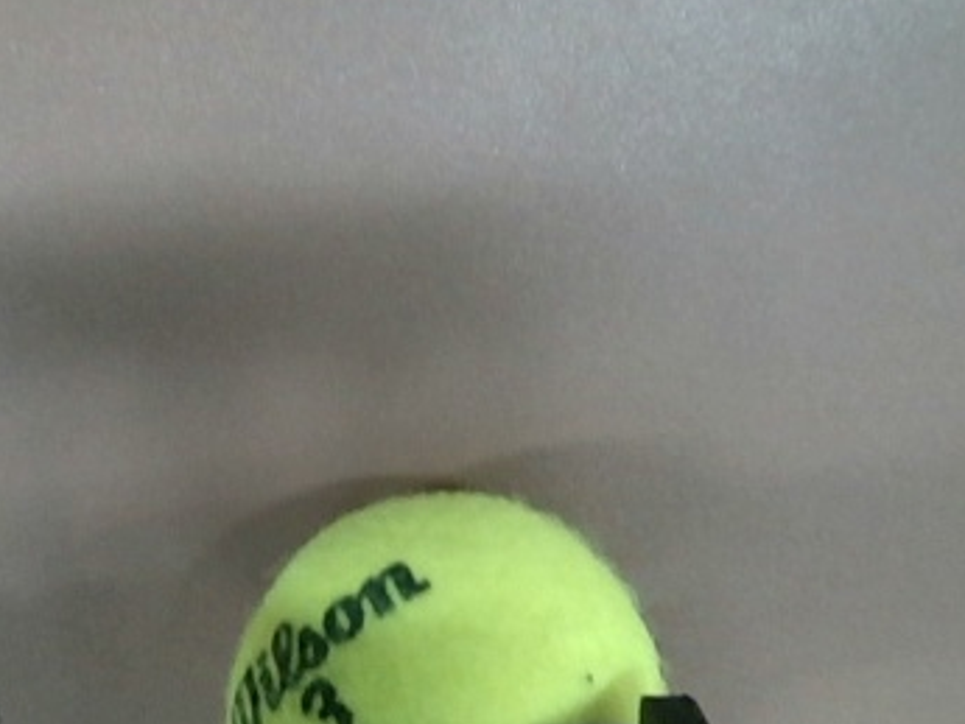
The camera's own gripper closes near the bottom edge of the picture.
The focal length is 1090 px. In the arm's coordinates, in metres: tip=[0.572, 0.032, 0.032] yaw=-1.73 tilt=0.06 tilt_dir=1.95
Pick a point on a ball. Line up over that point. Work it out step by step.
Ball: pixel (443, 722)
Where the gripper would land: (321, 719)
Error right in the picture ≈ 0.018 m
Error up in the picture ≈ 0.008 m
Picture right, in the arm's axes = (cos(yaw), sin(yaw)) = (cos(-1.73), sin(-1.73)) = (-0.159, -0.987)
Picture up, in the arm's axes = (-sin(yaw), cos(yaw)) = (0.987, -0.159)
Move = error right × picture right + error up × picture up = 0.018 × (-0.159, -0.987) + 0.008 × (0.987, -0.159) = (0.005, -0.019) m
Target = tip + move = (0.572, 0.032) + (0.005, -0.019) = (0.577, 0.013) m
Distance to move = √(0.005² + (-0.019)²) = 0.01965 m
Already lined up (within 0.02 m)? 0.01965 < 0.02, so yes
